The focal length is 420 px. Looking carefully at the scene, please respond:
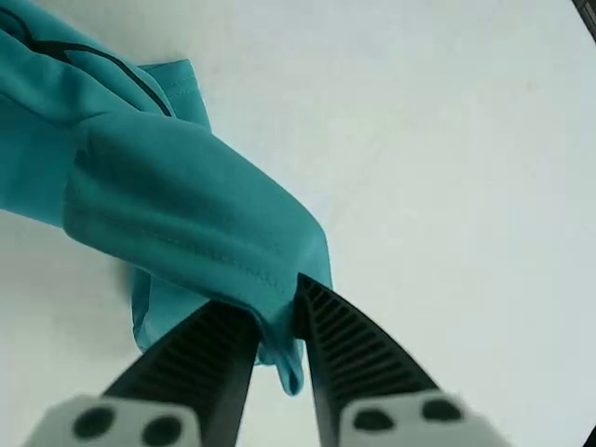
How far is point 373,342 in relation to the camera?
0.318 feet

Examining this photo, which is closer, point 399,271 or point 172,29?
point 172,29

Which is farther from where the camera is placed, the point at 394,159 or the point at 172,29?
the point at 394,159

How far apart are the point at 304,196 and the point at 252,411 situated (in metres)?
0.143

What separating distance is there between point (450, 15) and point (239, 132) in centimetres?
18.8

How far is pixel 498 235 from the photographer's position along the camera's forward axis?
1.171 ft

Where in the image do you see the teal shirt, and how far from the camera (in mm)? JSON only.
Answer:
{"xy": [178, 196], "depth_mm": 127}

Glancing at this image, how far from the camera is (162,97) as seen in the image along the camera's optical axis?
8.45 inches

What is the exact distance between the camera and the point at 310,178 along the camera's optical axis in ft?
0.909

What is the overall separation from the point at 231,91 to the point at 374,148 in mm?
107

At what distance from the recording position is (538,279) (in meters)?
0.384

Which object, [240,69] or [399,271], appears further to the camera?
[399,271]

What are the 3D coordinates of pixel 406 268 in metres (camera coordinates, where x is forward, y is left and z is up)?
(0.318, -0.075, -0.034)

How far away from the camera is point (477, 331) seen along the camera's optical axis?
0.355 meters

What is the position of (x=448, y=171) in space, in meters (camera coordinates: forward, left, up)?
(0.327, -0.110, 0.041)

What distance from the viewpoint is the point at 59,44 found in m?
0.184

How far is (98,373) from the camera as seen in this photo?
0.231m

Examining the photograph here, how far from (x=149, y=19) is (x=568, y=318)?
1.422 feet
